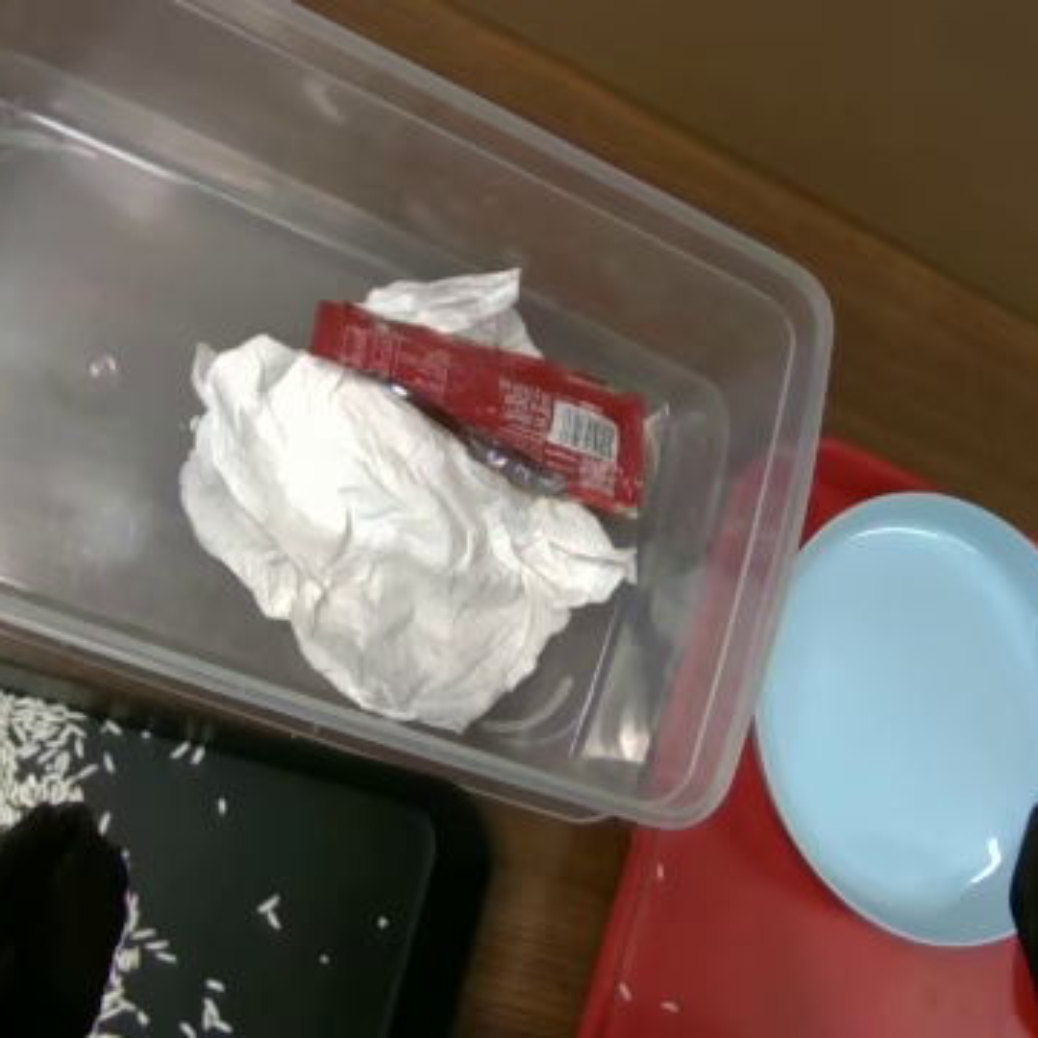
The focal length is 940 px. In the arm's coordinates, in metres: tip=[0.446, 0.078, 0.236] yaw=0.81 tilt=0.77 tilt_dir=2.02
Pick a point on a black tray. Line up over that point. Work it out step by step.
Black tray: pixel (347, 834)
Spot straight below the gripper: (334, 791)
Gap right in the picture ≈ 0.006 m
Gap up in the picture ≈ -0.014 m
Picture right, in the arm's axes = (cos(yaw), sin(yaw)) = (cos(0.81), sin(0.81)) = (0.689, 0.724)
Picture up, in the arm's axes = (-sin(yaw), cos(yaw)) = (-0.724, 0.689)
Move = gap right × picture right + gap up × picture up = 0.006 × (0.689, 0.724) + (-0.014) × (-0.724, 0.689) = (0.014, -0.005) m
Goal = tip + move = (0.446, 0.078) + (0.014, -0.005) = (0.460, 0.073) m
Length of the move = √(0.014² + (-0.005)²) = 0.015 m
Already lined up (within 0.02 m)? 0.015 < 0.02, so yes
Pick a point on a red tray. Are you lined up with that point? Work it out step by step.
Red tray: pixel (736, 955)
Spot straight below the gripper: (334, 791)
Gap right in the picture ≈ 0.153 m
Gap up in the picture ≈ -0.060 m
Picture right, in the arm's axes = (cos(yaw), sin(yaw)) = (cos(0.81), sin(0.81)) = (0.689, 0.724)
Picture up, in the arm's axes = (-sin(yaw), cos(yaw)) = (-0.724, 0.689)
Move = gap right × picture right + gap up × picture up = 0.153 × (0.689, 0.724) + (-0.060) × (-0.724, 0.689) = (0.149, 0.069) m
Goal = tip + move = (0.446, 0.078) + (0.149, 0.069) = (0.595, 0.147) m
Length of the move = √(0.149² + 0.069²) = 0.164 m
Lined up (within 0.02 m)? 0.164 ≥ 0.02, so no
